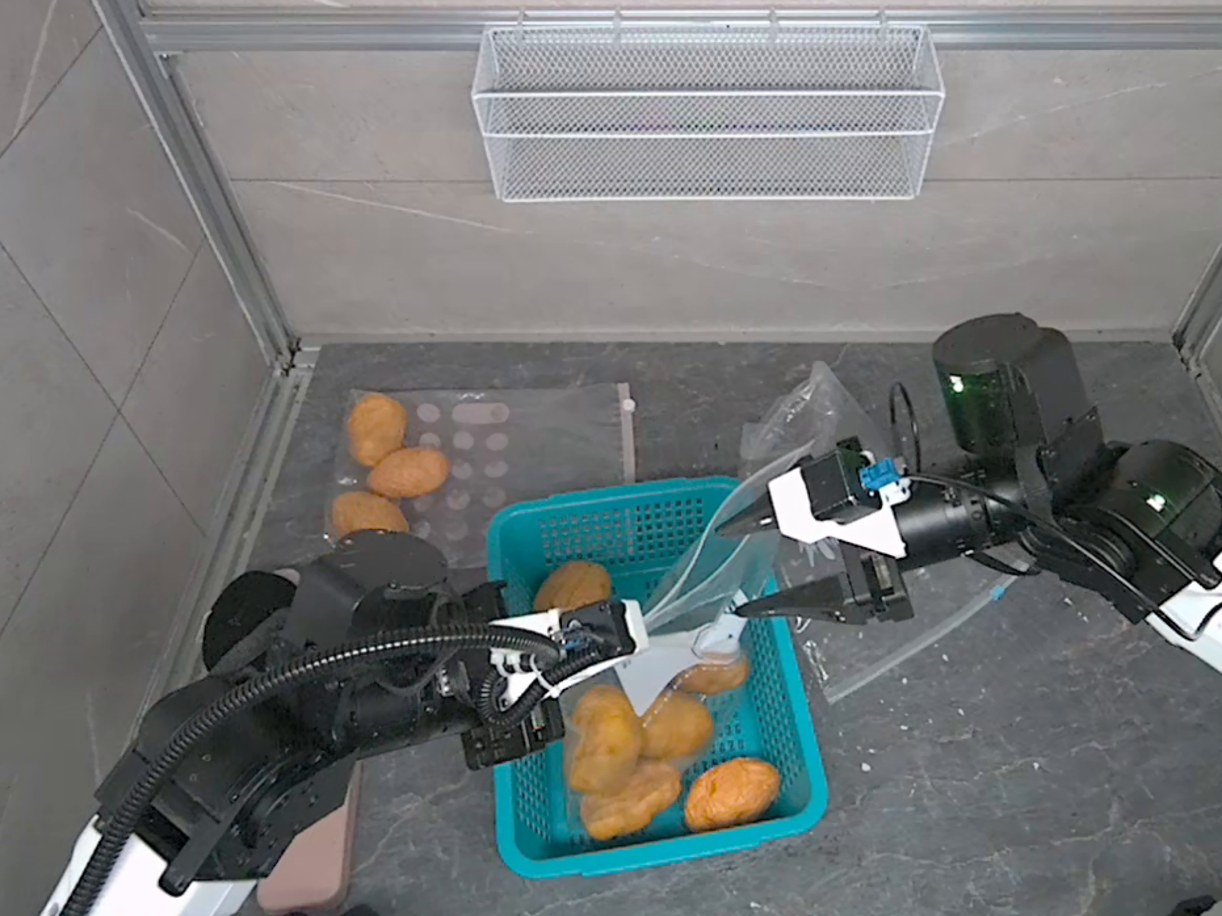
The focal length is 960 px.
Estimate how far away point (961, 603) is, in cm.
99.4
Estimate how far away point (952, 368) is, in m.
0.51
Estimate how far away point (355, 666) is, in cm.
46.6
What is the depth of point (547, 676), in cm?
49.6
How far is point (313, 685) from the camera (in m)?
0.46
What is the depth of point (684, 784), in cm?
82.3
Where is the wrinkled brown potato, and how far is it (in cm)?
(378, 420), 108.5 cm
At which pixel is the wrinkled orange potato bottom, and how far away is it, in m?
(734, 793), 0.809 m
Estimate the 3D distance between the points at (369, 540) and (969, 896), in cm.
62.4
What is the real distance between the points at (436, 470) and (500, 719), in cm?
53.2
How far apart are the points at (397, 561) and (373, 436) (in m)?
0.64
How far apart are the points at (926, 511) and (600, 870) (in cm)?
41.7
